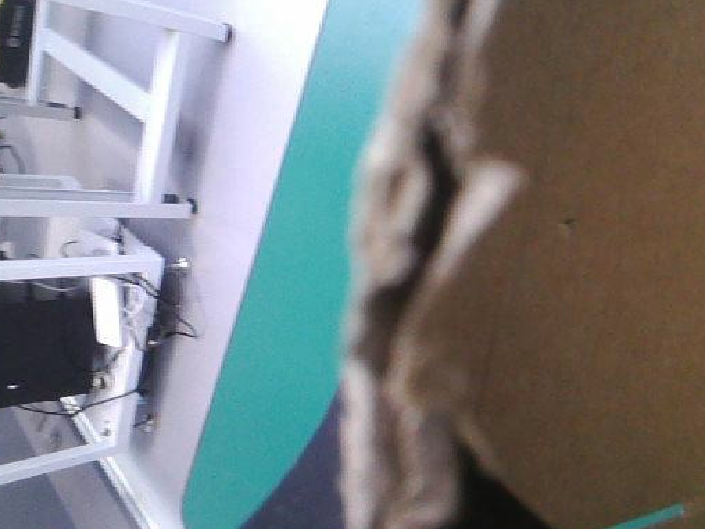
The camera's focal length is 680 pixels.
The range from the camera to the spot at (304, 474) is 3 in.
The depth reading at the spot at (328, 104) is 20 in.
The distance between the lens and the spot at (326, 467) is 3 in.
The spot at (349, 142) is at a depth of 19 in.
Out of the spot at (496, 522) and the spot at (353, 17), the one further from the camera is the spot at (353, 17).
